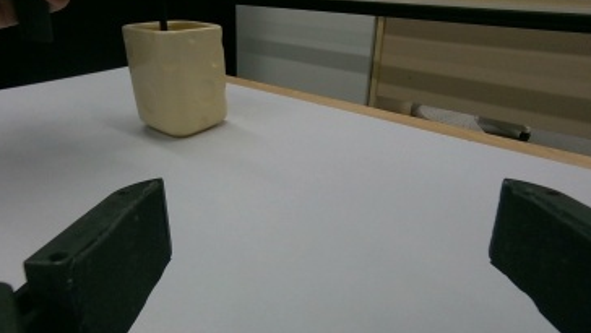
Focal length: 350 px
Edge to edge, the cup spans 3.8in.
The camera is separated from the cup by 13.6in.
